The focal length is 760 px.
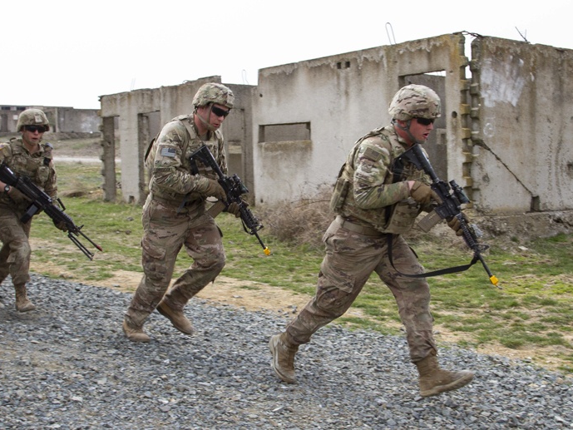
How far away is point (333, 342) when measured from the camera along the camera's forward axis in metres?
5.80

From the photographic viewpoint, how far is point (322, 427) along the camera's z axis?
3971 millimetres

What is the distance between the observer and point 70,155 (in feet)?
128

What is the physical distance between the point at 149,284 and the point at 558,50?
29.3 ft

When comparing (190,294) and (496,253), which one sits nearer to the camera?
(190,294)

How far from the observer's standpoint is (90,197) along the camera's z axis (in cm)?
2088

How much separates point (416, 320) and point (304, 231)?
7200 millimetres

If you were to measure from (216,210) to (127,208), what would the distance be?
12828 millimetres

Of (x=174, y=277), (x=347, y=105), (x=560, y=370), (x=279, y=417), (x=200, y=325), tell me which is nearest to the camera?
(x=279, y=417)

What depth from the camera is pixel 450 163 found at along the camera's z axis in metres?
11.2

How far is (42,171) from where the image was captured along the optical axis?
21.6 feet

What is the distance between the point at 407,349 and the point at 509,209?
6.40 meters

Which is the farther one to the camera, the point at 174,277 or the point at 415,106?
the point at 174,277

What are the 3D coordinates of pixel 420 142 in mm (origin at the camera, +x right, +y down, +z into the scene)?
(797, -431, 4515)

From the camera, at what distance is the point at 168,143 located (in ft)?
17.4

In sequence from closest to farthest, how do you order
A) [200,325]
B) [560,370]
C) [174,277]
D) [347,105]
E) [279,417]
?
[279,417]
[560,370]
[200,325]
[174,277]
[347,105]

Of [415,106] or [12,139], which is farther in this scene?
[12,139]

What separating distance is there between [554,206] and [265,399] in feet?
29.2

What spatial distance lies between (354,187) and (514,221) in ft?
24.7

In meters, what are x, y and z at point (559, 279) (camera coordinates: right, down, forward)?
(3.16, 0.74, 8.74)

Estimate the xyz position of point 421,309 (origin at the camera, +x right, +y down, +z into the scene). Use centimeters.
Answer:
(78, 55, 441)

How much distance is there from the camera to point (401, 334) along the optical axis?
6.19m

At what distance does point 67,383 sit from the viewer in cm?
446
